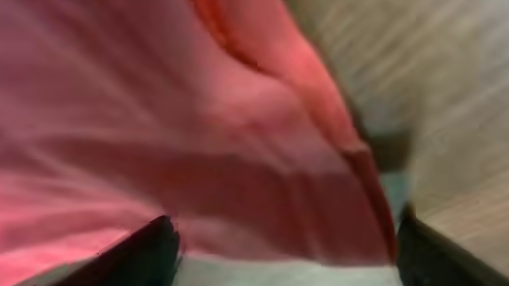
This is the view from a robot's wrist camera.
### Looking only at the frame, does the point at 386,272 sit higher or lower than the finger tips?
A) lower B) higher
A

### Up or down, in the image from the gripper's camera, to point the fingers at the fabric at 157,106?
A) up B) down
A

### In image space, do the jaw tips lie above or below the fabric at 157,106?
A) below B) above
A

